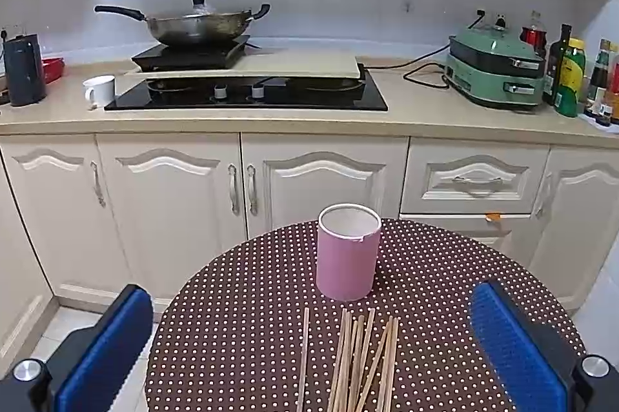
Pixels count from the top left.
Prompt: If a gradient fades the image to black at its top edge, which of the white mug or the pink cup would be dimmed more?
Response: The white mug

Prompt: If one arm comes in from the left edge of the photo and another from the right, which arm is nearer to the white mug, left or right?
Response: Left

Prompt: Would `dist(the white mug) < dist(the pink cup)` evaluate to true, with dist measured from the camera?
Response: No

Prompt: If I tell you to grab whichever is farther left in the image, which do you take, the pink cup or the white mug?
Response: The white mug

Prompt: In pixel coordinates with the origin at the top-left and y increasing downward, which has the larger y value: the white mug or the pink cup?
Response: The pink cup

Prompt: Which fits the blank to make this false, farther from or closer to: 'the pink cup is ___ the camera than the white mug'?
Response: Farther from

